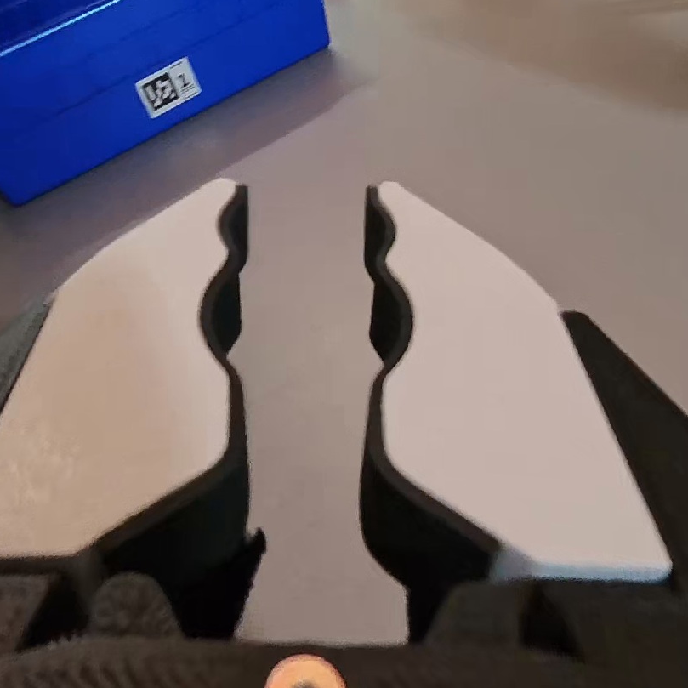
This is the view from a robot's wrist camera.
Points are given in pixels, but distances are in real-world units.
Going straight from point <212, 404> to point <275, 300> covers 25.9cm.
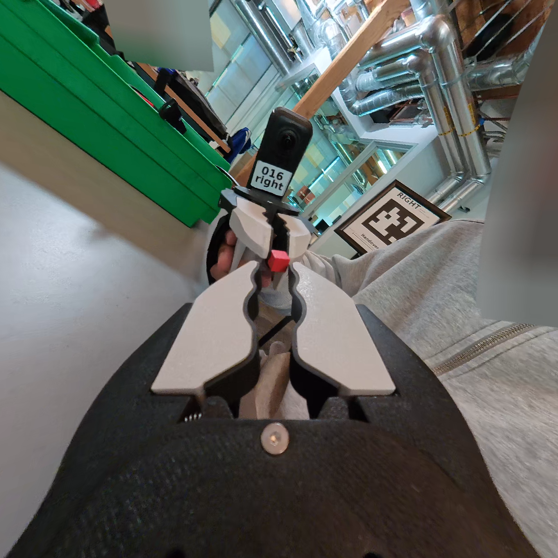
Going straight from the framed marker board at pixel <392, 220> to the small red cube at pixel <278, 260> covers 84.6cm.
